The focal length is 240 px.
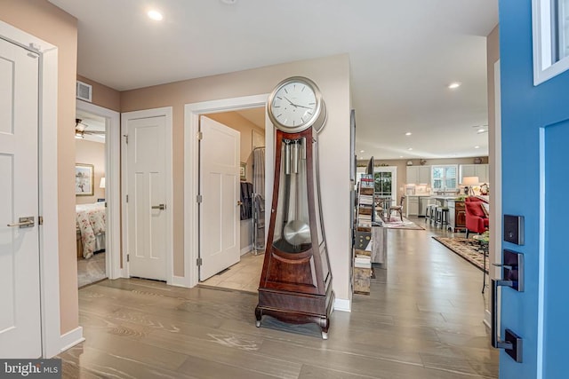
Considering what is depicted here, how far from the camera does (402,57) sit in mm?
2375

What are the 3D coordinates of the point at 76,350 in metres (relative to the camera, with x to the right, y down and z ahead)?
(-1.48, 1.14, 1.72)

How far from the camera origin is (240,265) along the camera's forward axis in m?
3.61

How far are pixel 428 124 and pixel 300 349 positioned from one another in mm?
4928

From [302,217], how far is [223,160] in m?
1.76

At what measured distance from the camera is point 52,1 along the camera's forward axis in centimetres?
165

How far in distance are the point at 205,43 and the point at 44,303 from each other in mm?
2279

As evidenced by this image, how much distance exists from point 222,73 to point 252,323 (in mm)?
2502

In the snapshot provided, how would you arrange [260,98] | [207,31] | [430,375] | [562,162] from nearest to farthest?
[562,162] → [430,375] → [207,31] → [260,98]

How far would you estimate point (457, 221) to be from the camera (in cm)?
620

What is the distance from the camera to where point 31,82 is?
1.56 metres

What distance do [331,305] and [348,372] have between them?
0.58 metres

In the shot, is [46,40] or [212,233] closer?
[46,40]

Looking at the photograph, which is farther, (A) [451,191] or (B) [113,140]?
(A) [451,191]

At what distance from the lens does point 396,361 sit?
1.62 meters

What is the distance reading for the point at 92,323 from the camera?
2055 mm

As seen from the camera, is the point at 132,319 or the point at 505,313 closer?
the point at 505,313

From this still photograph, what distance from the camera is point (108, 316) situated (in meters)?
2.17

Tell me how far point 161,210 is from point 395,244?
14.2 feet

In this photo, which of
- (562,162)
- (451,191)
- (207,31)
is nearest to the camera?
(562,162)

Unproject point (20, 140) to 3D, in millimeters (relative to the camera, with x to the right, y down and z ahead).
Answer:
(-1638, -304, 1511)

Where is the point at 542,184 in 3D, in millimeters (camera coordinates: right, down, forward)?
(583, -12, 549)

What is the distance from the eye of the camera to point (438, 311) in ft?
7.49
